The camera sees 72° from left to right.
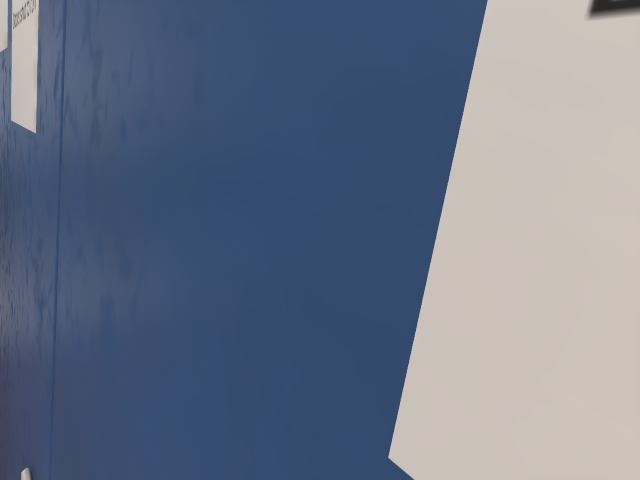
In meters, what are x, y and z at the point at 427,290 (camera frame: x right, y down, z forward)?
(0.019, 0.009, 0.075)

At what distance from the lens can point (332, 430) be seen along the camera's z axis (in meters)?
0.096

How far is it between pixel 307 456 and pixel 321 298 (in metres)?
0.038

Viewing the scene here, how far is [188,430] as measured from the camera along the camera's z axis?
0.154 metres

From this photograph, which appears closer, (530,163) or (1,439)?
(530,163)

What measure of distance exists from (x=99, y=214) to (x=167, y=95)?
4.29 inches

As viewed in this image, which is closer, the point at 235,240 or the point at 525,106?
the point at 525,106

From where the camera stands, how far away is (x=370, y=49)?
8.5cm

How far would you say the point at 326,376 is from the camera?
0.097 meters

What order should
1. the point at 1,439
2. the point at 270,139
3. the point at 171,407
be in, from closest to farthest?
the point at 270,139 → the point at 171,407 → the point at 1,439

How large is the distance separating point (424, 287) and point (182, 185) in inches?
4.22

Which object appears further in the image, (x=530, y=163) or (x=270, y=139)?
(x=270, y=139)

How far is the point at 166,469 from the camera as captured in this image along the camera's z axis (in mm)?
171

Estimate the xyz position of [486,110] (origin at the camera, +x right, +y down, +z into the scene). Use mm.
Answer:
(25, -20, 67)

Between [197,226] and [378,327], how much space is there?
84 mm

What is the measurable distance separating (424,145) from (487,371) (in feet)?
0.126

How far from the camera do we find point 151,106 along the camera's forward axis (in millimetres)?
178

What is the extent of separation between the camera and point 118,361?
21.9 centimetres

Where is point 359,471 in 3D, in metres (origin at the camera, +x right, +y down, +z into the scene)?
(0.008, 0.047, 0.089)

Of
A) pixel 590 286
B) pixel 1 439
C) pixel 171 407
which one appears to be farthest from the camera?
pixel 1 439

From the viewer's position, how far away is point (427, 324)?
0.247ft

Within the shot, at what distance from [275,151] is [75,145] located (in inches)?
9.18

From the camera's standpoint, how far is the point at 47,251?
37.5 cm
